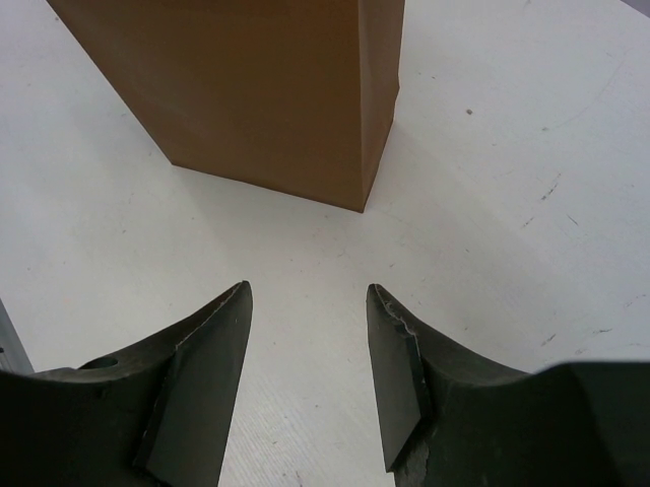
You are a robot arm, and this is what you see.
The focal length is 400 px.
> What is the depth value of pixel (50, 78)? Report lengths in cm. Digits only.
47.8
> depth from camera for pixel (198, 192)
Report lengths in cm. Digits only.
40.4
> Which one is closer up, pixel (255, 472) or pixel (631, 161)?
pixel (255, 472)
